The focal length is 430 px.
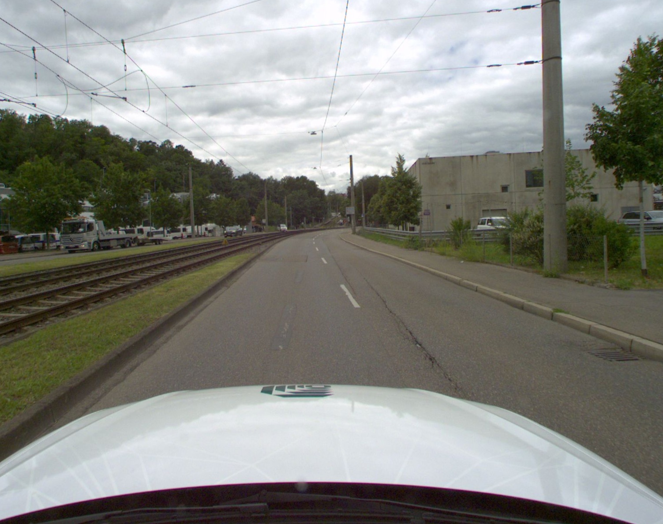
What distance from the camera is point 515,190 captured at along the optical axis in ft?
137

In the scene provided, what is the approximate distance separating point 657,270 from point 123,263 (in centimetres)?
1958

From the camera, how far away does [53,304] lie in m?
8.86

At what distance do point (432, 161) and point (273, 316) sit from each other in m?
37.9

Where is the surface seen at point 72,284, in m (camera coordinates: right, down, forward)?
(-7.44, 0.65, 11.69)

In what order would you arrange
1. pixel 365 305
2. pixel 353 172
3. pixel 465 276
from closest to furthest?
pixel 365 305
pixel 465 276
pixel 353 172

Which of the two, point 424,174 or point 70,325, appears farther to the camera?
point 424,174

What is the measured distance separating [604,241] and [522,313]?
7.34m

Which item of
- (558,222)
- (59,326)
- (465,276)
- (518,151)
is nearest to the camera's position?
(59,326)

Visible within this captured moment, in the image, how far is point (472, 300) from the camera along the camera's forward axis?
29.8 ft

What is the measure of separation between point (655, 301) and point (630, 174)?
163 inches

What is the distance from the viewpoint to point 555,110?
1256 centimetres

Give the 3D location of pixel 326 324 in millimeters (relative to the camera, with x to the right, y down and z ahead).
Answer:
(-108, 945, 6801)

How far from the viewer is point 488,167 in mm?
41755

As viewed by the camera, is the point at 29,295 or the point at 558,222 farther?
the point at 558,222

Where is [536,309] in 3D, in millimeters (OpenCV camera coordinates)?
(3503, 783, 7921)

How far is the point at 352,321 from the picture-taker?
700cm

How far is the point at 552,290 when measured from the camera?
949cm

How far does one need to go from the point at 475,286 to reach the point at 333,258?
379 inches

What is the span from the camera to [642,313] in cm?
704

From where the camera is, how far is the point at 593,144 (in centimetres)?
1105

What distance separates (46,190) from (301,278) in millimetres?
31726
